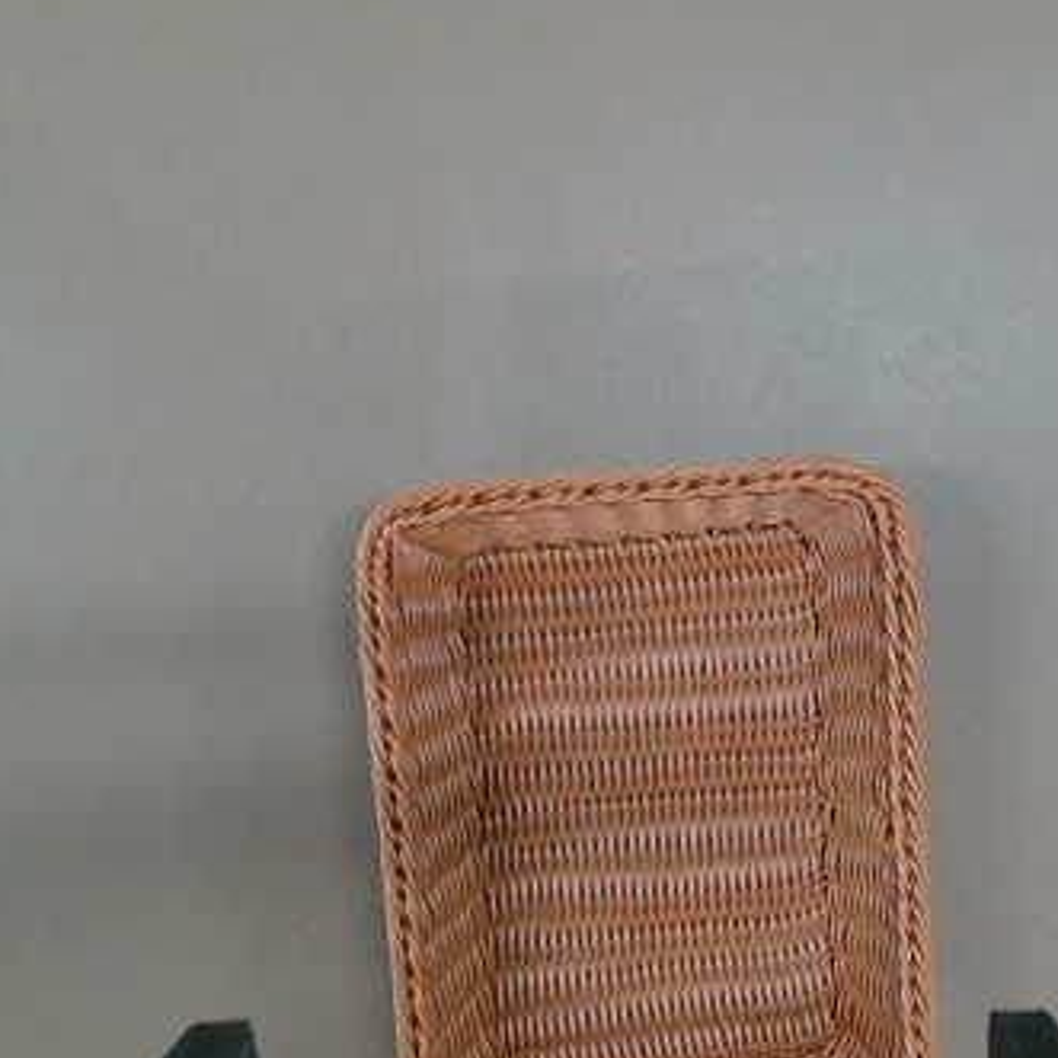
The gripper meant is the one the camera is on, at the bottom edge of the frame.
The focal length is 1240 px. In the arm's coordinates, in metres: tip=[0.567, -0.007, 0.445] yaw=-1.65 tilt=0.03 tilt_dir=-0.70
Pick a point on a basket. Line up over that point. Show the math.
Basket: pixel (647, 676)
Spot straight below the gripper: (662, 625)
Offset right in the image: about -0.008 m
Offset up in the image: about -0.025 m
Image right, in the arm's axes = (cos(yaw), sin(yaw)) = (cos(-1.65), sin(-1.65)) = (-0.079, -0.997)
Image up, in the arm's axes = (-sin(yaw), cos(yaw)) = (0.997, -0.079)
Move = offset right * image right + offset up * image up = -0.008 * (-0.079, -0.997) + (-0.025) * (0.997, -0.079) = (-0.024, 0.010) m
Goal = tip + move = (0.567, -0.007) + (-0.024, 0.010) = (0.543, 0.003) m
Length of the move = sqrt((-0.024)^2 + 0.010^2) = 0.026 m
Already lined up (within 0.02 m)? 0.026 >= 0.02, so no
